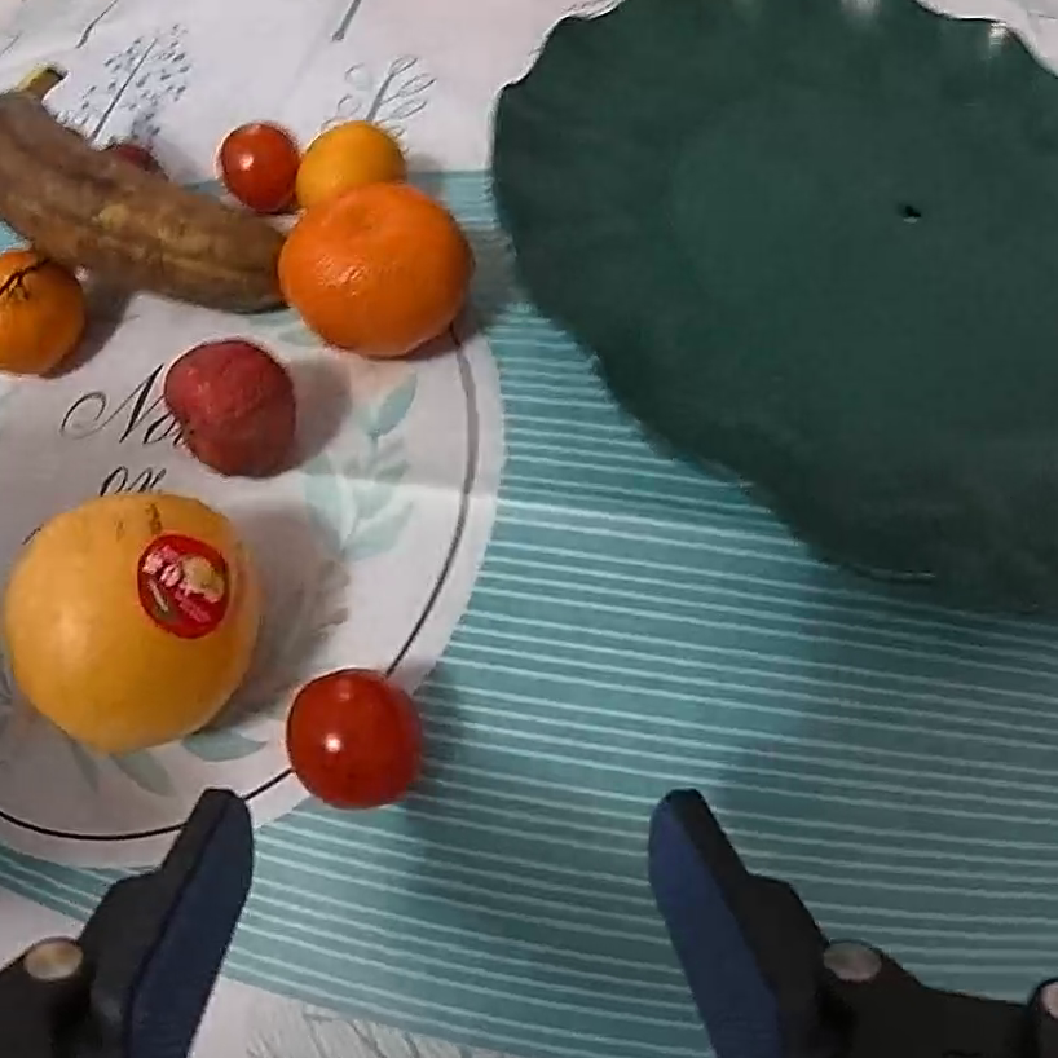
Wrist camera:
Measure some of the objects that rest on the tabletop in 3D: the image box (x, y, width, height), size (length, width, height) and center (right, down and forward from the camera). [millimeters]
- yellow round fruit: [1, 494, 259, 259]; [50, 44, 48]; [-76, 22, 148] mm
- red cherry tomato: [286, 669, 137, 139]; [25, 24, 23]; [-32, 42, 149] mm

